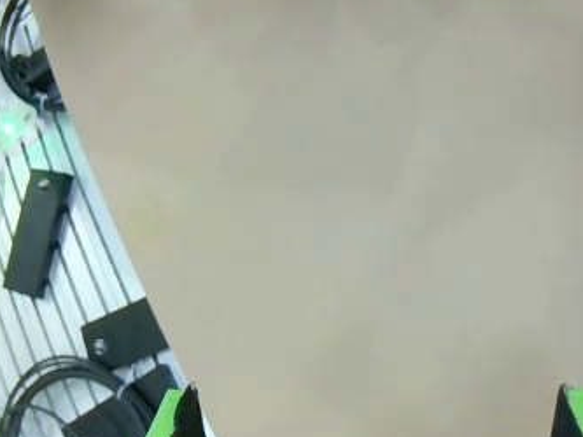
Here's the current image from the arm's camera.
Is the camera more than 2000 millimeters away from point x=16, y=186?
no
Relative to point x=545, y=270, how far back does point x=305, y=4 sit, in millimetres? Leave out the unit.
107
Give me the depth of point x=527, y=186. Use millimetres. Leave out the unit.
408
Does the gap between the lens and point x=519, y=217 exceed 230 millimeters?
yes
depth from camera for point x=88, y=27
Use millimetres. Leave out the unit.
581
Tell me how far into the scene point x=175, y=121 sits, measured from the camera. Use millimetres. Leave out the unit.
517
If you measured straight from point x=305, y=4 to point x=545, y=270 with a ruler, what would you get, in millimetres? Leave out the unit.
281
